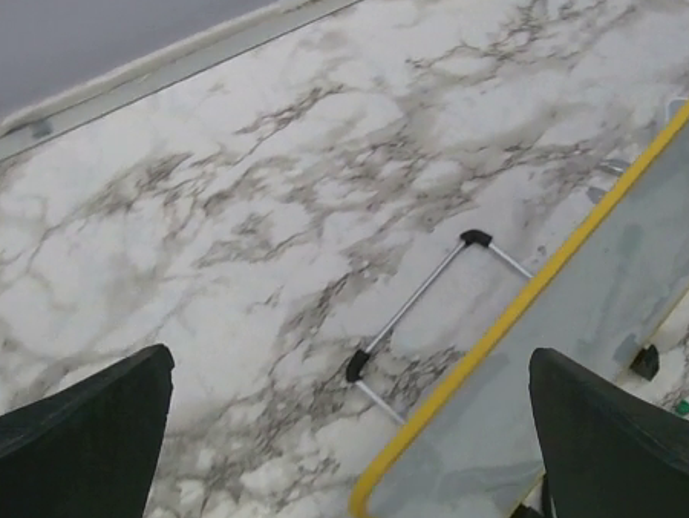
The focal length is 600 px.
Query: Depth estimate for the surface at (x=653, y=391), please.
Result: 422 mm
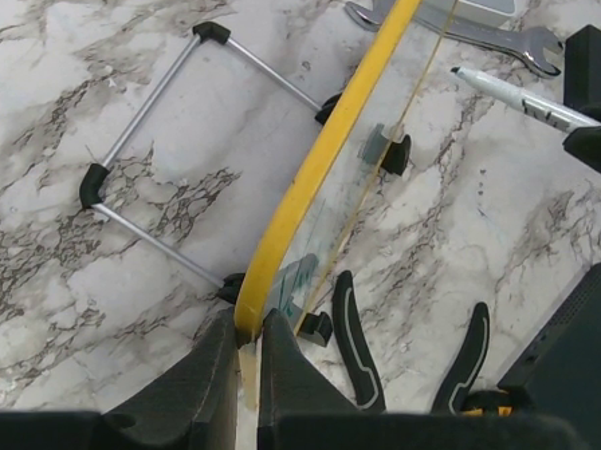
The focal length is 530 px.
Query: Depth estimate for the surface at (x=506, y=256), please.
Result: 419 mm
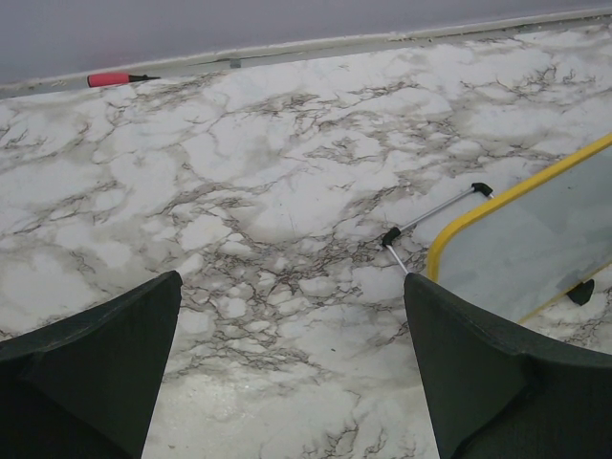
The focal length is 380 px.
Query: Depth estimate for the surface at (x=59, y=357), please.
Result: 76 mm
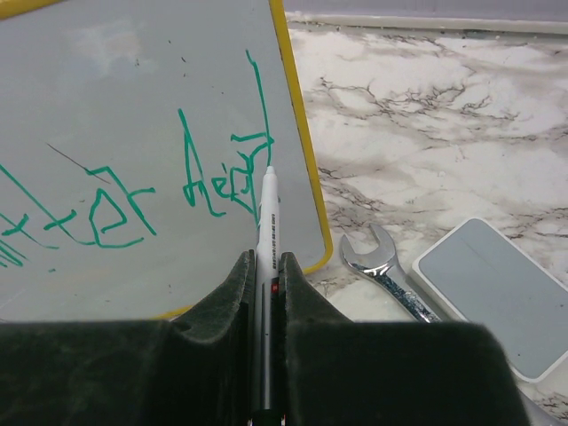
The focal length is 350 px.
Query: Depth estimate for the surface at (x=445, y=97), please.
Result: 347 mm
